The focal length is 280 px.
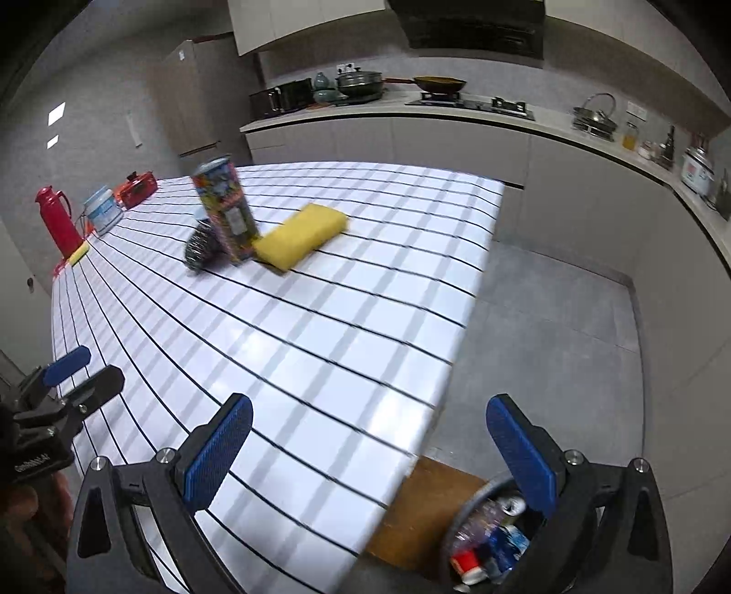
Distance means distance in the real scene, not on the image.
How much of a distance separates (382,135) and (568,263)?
1.40m

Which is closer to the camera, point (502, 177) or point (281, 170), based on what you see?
point (281, 170)

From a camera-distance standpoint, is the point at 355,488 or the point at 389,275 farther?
the point at 389,275

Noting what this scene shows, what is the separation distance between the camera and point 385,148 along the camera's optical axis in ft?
4.88

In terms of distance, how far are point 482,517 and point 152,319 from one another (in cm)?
55.1

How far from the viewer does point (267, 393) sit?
0.675 ft

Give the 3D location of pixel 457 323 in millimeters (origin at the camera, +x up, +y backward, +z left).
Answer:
(-8, -232, -77)

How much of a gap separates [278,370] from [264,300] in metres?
0.09

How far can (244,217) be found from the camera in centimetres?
29.2

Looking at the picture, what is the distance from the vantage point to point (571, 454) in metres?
0.06

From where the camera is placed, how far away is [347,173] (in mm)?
462

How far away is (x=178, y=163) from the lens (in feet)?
6.92

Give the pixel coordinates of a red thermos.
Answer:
(57, 220)

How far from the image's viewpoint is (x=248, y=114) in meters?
1.85

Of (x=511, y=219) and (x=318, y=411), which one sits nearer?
(x=318, y=411)

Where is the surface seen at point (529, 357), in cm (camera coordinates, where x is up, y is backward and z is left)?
(-19.5, -110.7, -73.2)

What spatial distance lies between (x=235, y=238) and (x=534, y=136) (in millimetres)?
1463

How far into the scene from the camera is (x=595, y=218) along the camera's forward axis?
1117mm
